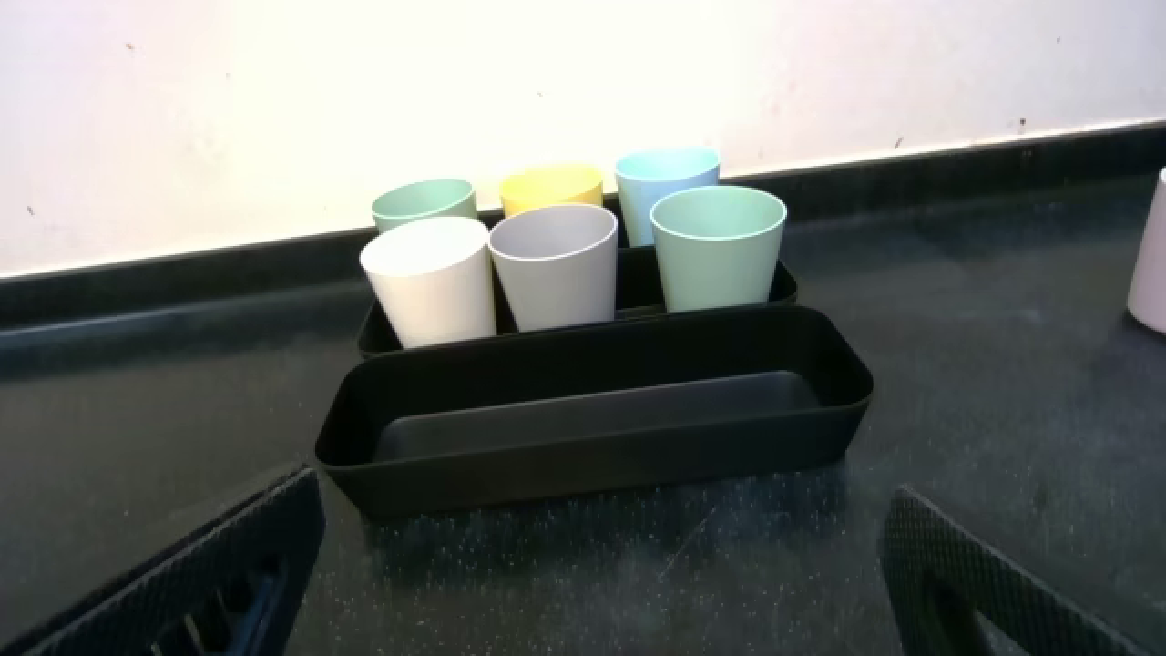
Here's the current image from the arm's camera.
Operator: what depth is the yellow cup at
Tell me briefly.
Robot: Looks like 437 millimetres.
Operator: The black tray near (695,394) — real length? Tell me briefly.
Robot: 264 millimetres.
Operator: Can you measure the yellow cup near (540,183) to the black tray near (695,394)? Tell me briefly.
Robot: Somewhere around 199 millimetres.
